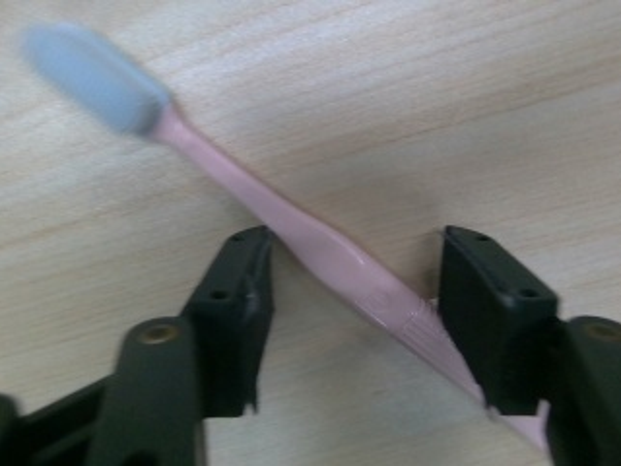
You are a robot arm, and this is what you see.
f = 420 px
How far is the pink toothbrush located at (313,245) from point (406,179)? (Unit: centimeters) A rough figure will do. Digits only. 3
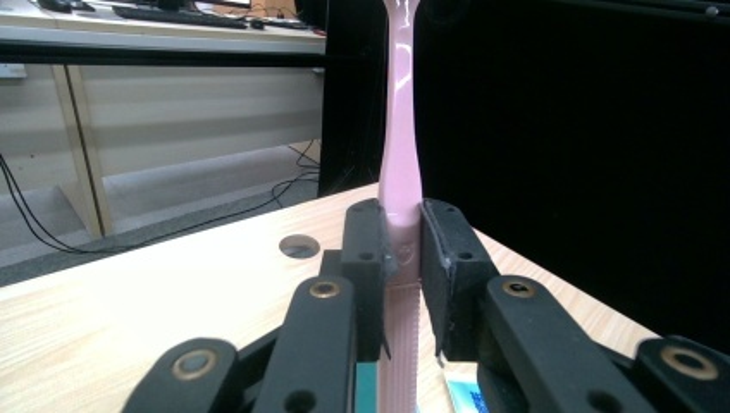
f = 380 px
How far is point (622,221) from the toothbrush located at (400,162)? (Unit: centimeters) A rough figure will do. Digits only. 114
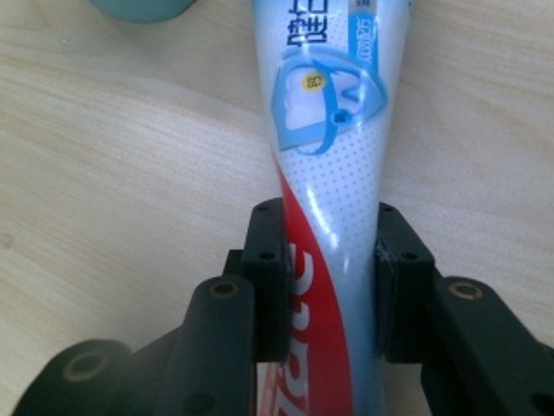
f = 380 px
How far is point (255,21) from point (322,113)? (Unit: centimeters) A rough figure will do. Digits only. 3
